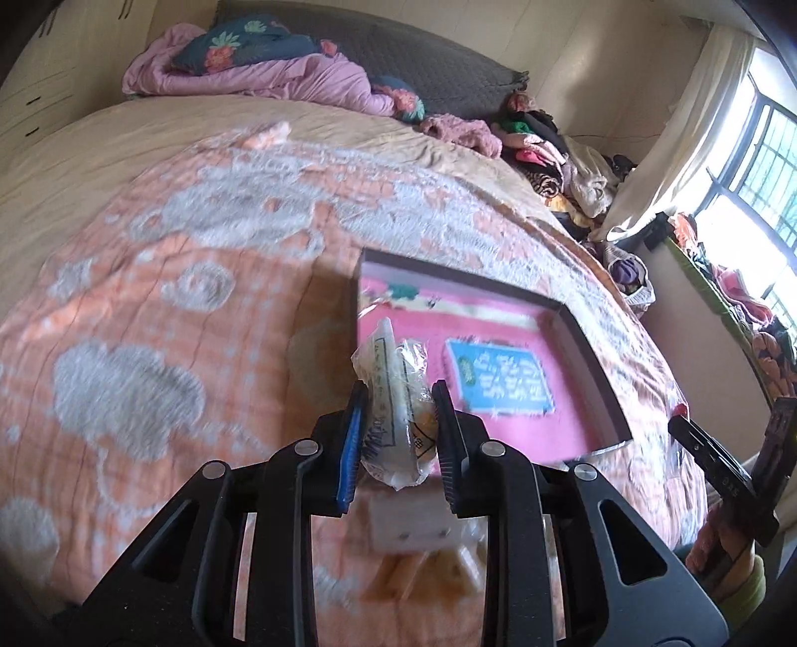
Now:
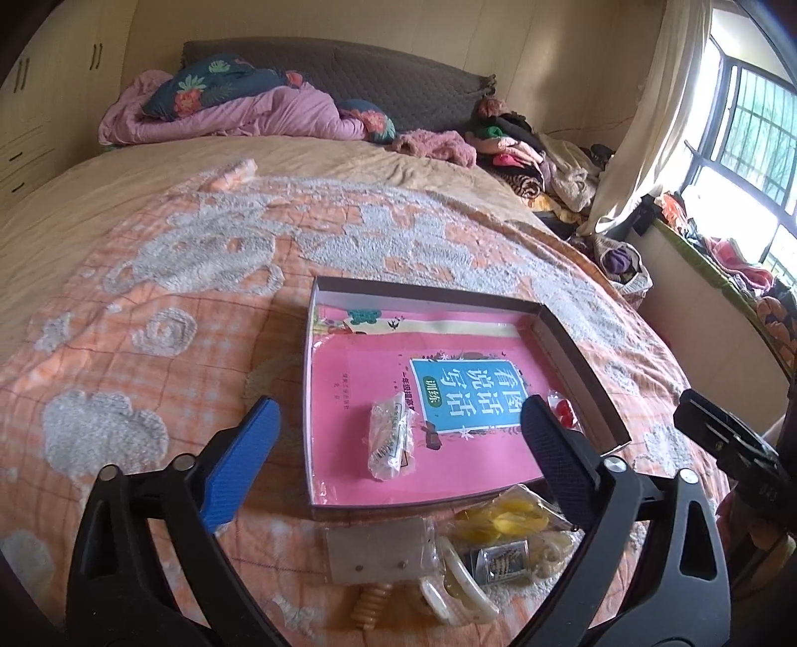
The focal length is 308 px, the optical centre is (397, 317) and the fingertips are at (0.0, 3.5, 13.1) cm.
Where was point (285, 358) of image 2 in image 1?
[328, 325]
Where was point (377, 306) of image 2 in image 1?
[416, 284]
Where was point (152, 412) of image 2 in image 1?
[186, 370]
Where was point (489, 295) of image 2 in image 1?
[515, 287]
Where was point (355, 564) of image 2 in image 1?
[399, 532]
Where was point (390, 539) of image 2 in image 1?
[434, 508]
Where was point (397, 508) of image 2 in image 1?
[437, 479]
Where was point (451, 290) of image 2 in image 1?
[482, 278]
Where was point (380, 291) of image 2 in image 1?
[420, 270]
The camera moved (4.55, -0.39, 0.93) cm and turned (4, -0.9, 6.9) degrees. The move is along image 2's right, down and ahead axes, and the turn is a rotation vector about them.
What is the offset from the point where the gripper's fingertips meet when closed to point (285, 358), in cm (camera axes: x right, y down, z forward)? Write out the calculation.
Same point in image 1: (328, 325)
Lens distortion: too large to triangulate
Depth by eye ~ 26.2 cm
Right of the camera ~ -10.1 cm
Down from the camera ~ 3.7 cm
From the fingertips = (right, down, depth) - fingertips = (-10.1, 3.7, 26.2) - (0.0, 3.5, 13.1) = (-10.1, 0.2, 13.1) cm
Between the fingers? no
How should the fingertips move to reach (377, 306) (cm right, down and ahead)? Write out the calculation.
Same point in image 1: (416, 284)
Lens distortion: small
Without the rotation = (416, 284) rotated by (-4, 0.9, -6.9) degrees = (418, 303)
Disparity in x = 418 - 377 = 41 px
Pixels from centre = 418 - 397 = 21 px
Depth = (focal length * move right - pixels from centre * move ahead) / disparity = (308 * 4.55 - 21 * 0.93) / 41 = (1401.4 - 19.53) / 41 = 1381.87 / 41 = 33.7 cm
Right of the camera = (x - centre x) * depth / focal length = (377 - 397) * 33.7 / 308 = -2.2 cm
Down from the camera = (y - centre y) * depth / focal length = (306 - 317) * 33.7 / 308 = -1.2 cm
From the fingertips = (right, down, depth) - fingertips = (-2.2, -1.2, 33.7) - (0.0, 3.5, 13.1) = (-2.2, -4.7, 20.6) cm
Between the fingers? no
